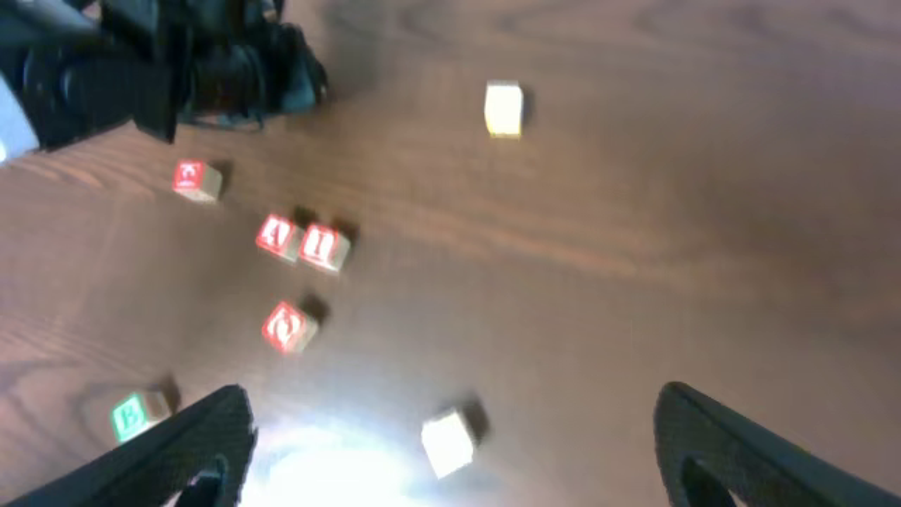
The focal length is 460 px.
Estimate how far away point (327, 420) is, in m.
0.39
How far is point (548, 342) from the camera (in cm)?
37.7
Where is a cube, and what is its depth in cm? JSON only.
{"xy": [199, 178], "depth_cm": 44.5}
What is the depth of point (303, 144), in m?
0.47
